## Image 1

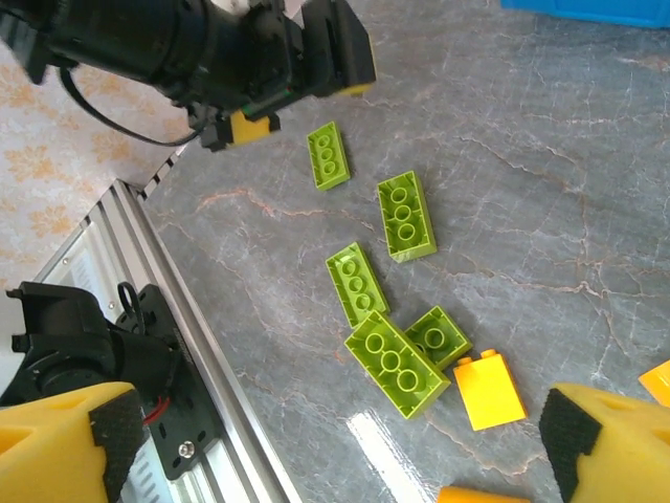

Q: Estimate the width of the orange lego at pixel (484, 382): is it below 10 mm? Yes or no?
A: no
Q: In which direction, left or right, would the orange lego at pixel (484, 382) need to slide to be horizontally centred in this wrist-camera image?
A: left
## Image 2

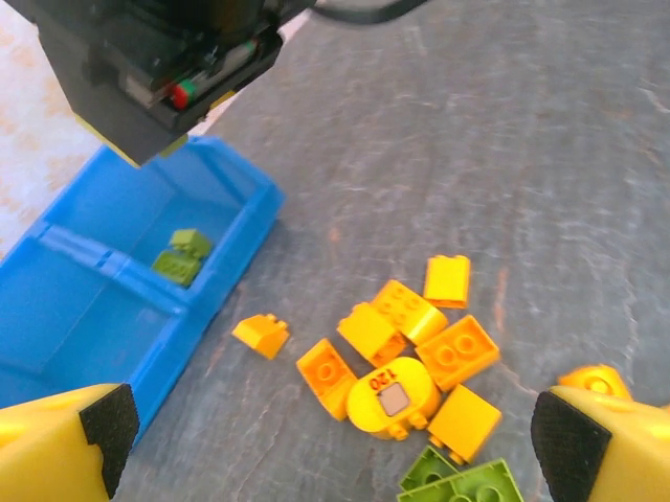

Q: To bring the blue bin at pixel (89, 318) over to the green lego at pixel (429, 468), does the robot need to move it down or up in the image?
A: down
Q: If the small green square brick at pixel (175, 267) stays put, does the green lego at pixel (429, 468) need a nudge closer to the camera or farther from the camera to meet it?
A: farther
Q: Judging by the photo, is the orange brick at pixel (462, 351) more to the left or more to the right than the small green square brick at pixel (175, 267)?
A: right
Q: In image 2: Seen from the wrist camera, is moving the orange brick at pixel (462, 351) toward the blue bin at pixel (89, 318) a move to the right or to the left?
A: left
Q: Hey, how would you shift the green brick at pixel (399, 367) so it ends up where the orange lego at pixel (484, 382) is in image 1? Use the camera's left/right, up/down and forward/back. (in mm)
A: 53 mm right, 9 mm down, 2 mm back
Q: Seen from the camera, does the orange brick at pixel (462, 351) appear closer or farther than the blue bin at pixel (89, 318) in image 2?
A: closer
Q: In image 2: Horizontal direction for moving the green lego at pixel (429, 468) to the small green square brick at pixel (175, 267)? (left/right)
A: left
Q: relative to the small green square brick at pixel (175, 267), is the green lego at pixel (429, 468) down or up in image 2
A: down
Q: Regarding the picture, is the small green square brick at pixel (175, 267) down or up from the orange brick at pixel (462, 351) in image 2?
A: up
